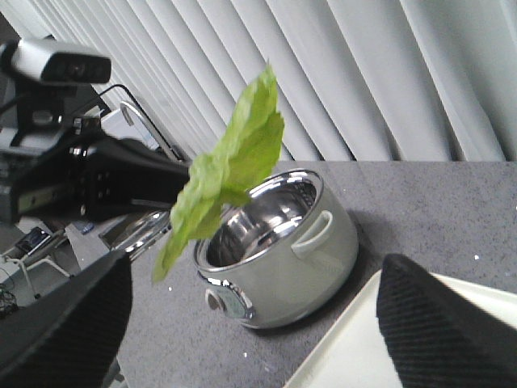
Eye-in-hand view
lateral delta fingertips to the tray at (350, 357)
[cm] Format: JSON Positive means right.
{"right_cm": 11.3}
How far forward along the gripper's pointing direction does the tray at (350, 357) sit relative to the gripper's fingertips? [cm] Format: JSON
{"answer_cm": 26.9}
